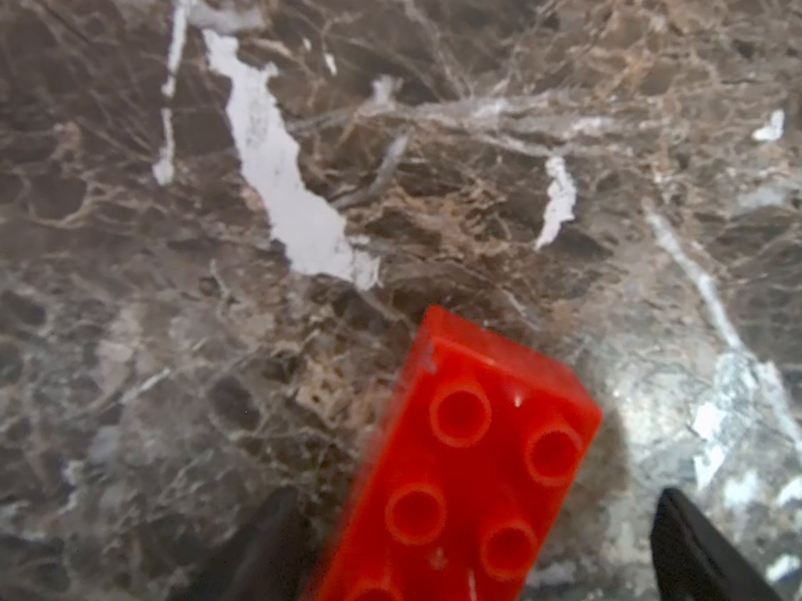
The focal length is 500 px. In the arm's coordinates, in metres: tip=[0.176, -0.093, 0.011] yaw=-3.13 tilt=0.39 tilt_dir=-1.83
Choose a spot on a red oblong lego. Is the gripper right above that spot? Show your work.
Red oblong lego: pixel (496, 405)
Where the gripper would land: (470, 520)
Offset right in the image ≈ 0.002 m
Offset up in the image ≈ 0.028 m
Image right, in the arm's axes = (cos(yaw), sin(yaw)) = (cos(-3.13), sin(-3.13)) = (-1.000, -0.012)
Image up, in the arm's axes = (-sin(yaw), cos(yaw)) = (0.012, -1.000)
Move = offset right × image right + offset up × image up = 0.002 × (-1.000, -0.012) + 0.028 × (0.012, -1.000) = (-0.002, -0.028) m
New position = tip + move = (0.176, -0.093) + (-0.002, -0.028) = (0.174, -0.121) m
Length of the move = √((-0.002)² + (-0.028)²) = 0.028 m
Lined up (within 0.02 m)? 0.028 ≥ 0.02, so no
